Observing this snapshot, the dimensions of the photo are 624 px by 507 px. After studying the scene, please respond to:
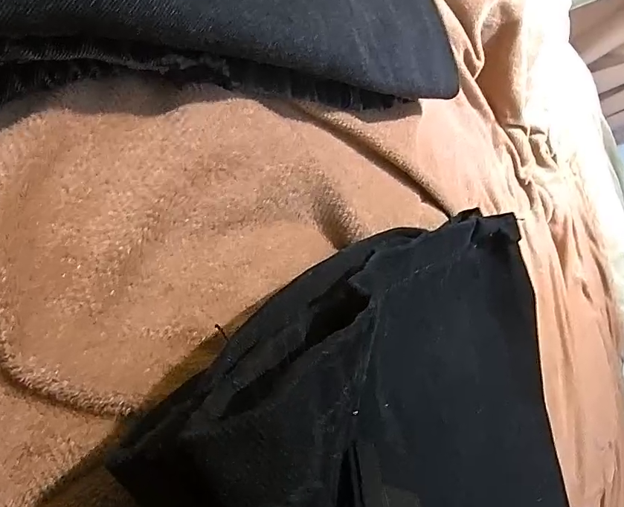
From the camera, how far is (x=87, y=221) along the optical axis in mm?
82

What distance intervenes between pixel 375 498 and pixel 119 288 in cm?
6.6

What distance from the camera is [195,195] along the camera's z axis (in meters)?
0.106

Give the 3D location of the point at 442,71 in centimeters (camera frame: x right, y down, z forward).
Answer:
(6.6, -9.6, 21.7)

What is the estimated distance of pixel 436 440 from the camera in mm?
151

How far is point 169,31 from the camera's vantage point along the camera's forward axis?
0.275ft

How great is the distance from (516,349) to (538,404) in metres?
0.032

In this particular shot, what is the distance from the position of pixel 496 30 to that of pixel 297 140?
31.8cm

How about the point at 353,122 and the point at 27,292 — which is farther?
the point at 353,122

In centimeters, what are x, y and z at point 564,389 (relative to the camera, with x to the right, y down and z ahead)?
(22.0, 11.0, 33.9)

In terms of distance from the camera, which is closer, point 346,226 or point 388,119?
point 346,226

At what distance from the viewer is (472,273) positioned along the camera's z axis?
21.2 centimetres

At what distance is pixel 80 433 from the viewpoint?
2.70 inches

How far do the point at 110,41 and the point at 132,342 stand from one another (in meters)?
0.060

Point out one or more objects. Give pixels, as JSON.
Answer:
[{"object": "pants", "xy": [397, 352]}]

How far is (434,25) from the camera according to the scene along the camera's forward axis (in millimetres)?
217

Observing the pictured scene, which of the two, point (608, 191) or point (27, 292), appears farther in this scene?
point (608, 191)

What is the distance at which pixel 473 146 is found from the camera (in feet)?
1.077
